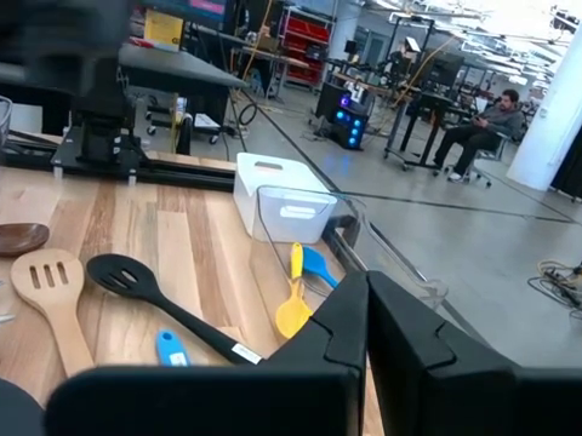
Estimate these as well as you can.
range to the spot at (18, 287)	414 millimetres
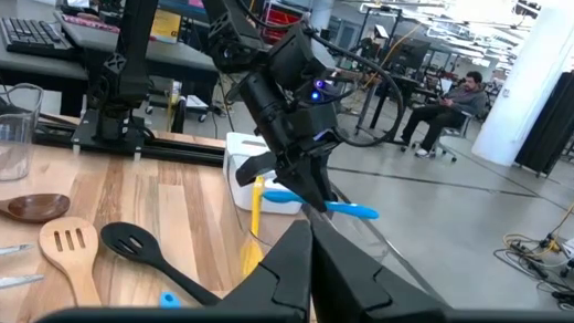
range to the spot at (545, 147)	5513 millimetres
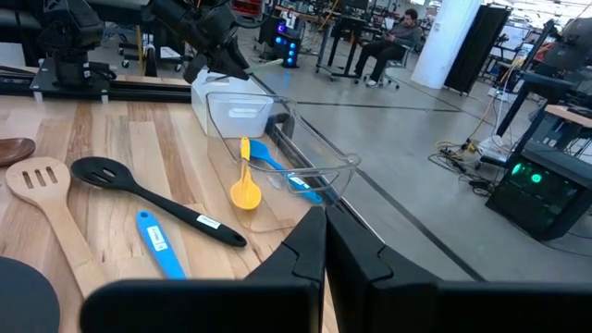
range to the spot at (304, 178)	539 millimetres
